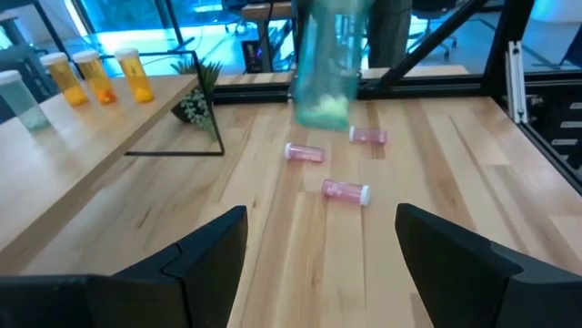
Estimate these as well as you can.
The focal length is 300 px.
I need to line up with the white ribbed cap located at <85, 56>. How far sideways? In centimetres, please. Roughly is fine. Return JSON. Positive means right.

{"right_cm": -26}

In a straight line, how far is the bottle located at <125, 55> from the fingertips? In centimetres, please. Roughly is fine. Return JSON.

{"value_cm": 34}

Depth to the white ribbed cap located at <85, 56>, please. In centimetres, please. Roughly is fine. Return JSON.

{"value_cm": 34}

